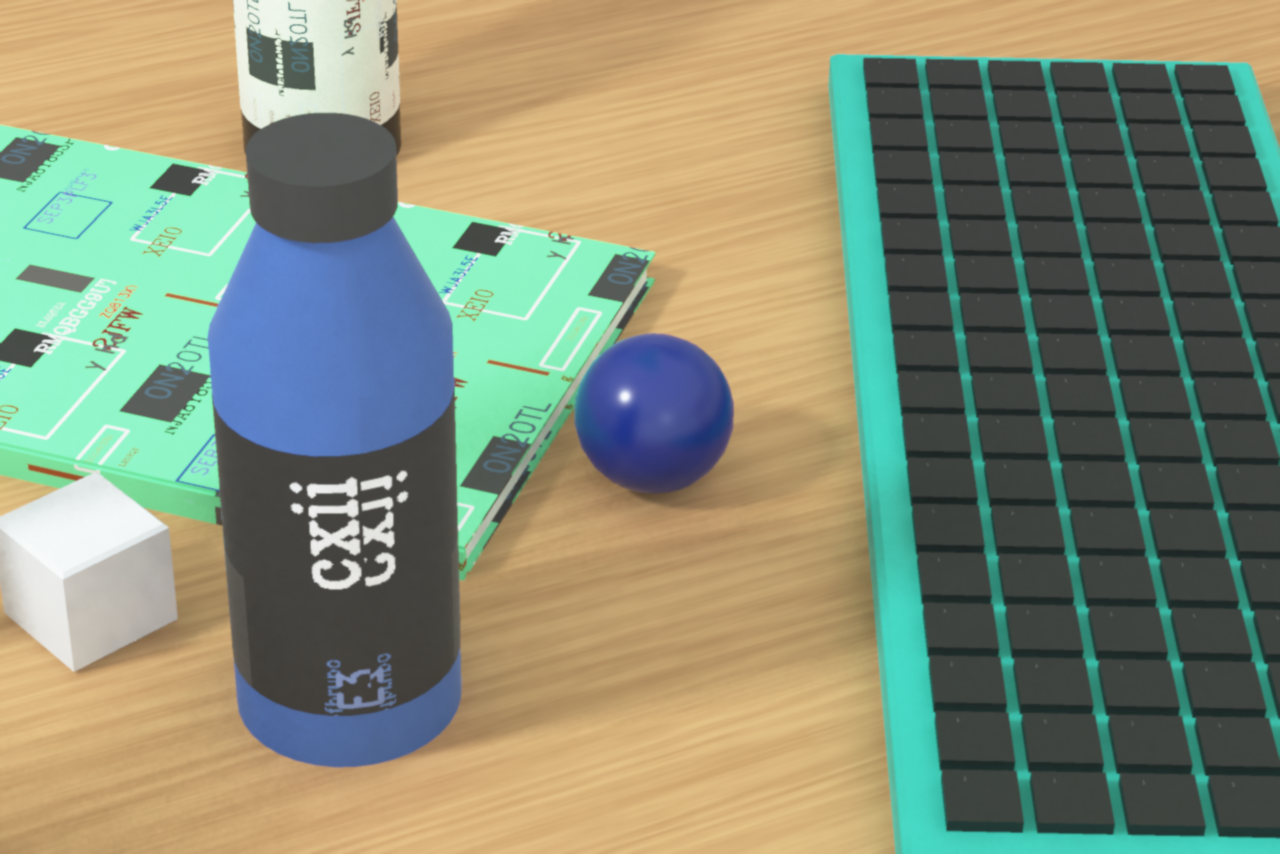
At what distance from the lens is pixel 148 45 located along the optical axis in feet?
3.005

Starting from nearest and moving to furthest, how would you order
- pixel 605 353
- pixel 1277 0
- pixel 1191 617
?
pixel 1191 617, pixel 605 353, pixel 1277 0

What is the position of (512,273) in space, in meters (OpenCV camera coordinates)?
(-0.035, -0.042, 0.790)

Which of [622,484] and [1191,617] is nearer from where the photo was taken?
[1191,617]

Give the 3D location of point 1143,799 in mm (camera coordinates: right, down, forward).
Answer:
(106, 79, 610)

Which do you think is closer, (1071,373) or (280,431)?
(280,431)

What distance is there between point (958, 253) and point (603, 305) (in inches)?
3.90

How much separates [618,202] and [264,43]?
4.38 inches

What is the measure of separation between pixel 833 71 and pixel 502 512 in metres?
0.231

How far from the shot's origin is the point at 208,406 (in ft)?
2.415

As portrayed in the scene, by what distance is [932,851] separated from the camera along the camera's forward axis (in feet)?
1.971

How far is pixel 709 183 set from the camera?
85.1 centimetres

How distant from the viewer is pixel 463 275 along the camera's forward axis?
789 mm

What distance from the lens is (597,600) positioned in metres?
0.690

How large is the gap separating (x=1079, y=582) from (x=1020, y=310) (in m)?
0.113

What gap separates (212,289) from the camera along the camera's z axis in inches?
30.76

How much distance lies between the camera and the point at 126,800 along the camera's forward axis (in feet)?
2.066
